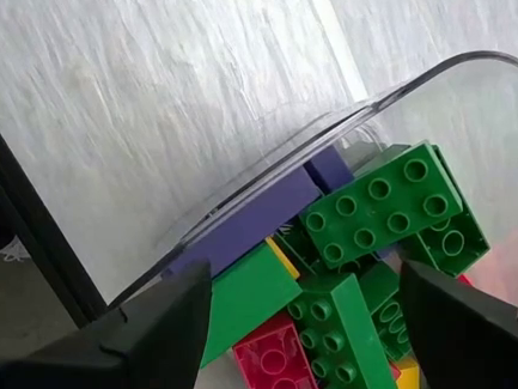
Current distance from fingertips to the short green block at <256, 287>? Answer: 7.4 centimeters
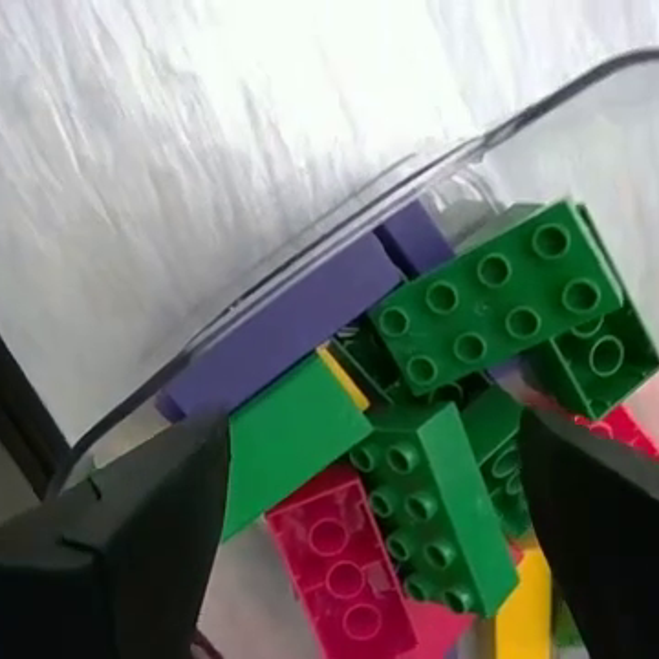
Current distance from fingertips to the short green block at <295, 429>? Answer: 7.2 centimeters
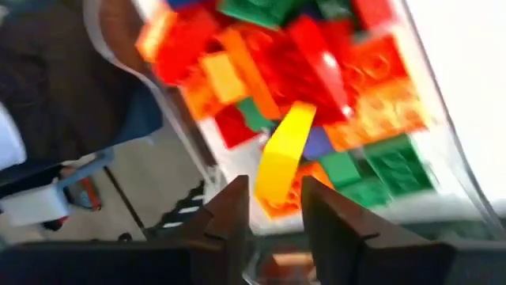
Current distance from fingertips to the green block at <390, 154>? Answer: 12.2 centimeters
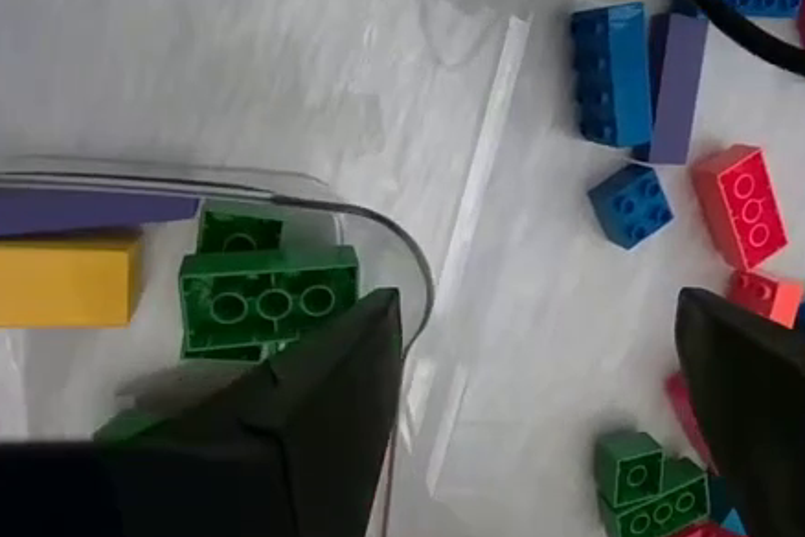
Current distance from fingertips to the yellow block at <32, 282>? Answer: 19.5 centimeters
